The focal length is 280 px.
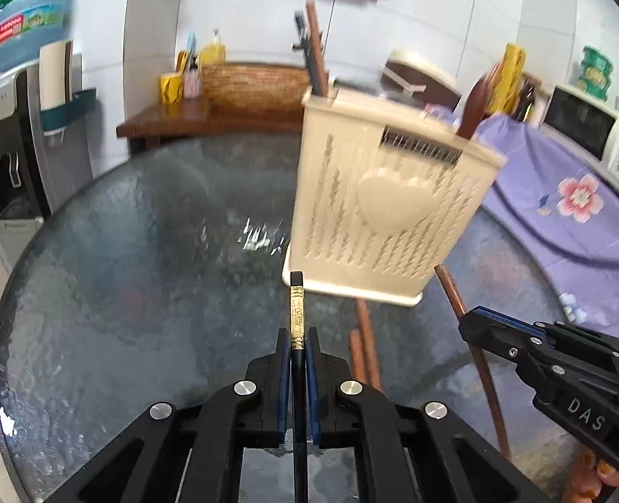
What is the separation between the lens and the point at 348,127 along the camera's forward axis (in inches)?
5.72

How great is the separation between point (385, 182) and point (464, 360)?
0.17 meters

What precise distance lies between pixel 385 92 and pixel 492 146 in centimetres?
44.3

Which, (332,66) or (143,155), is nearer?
(143,155)

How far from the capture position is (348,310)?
0.23 m

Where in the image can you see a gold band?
(297, 316)

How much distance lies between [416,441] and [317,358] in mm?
46

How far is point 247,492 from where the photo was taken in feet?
0.36

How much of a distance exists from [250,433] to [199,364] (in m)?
0.13

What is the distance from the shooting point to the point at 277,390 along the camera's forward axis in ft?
0.26

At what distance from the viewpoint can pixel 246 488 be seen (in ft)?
0.36

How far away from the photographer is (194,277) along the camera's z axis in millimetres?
228

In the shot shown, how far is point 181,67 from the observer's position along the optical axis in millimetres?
770

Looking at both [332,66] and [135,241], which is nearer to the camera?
[135,241]

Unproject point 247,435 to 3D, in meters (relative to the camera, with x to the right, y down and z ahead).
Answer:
(-0.017, 0.052, 0.063)

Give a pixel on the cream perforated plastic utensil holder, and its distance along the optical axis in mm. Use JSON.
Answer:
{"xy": [382, 214], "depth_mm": 182}

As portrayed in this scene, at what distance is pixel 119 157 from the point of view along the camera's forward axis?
668 mm

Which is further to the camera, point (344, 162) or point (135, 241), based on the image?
point (135, 241)

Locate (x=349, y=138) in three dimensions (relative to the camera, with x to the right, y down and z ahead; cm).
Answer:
(2.4, -6.6, 15.0)
